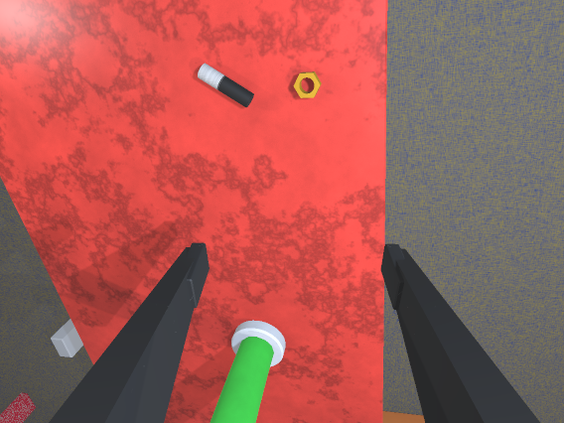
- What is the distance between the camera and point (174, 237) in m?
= 0.539
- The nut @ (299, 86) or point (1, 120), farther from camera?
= point (1, 120)
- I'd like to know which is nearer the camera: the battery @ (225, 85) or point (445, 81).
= battery @ (225, 85)
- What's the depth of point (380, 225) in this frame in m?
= 0.457
